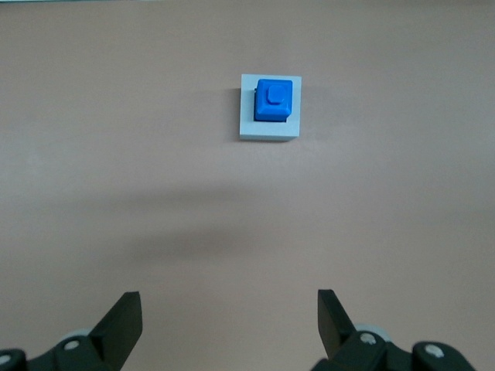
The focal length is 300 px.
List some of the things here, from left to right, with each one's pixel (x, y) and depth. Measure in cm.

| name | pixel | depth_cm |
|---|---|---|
| light blue square block | [251, 130] | 44.8 |
| blue plastic block | [273, 97] | 38.3 |

